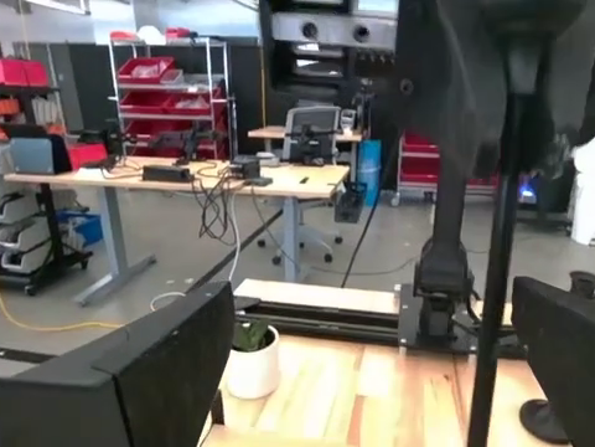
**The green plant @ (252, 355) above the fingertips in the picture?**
No.

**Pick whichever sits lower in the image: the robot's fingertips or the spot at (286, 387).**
In the image, the spot at (286, 387) appears lower than the robot's fingertips.

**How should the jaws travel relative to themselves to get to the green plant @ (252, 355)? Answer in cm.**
The green plant @ (252, 355) is 12.6cm to the left, 27.6cm down and 33.1cm forward.

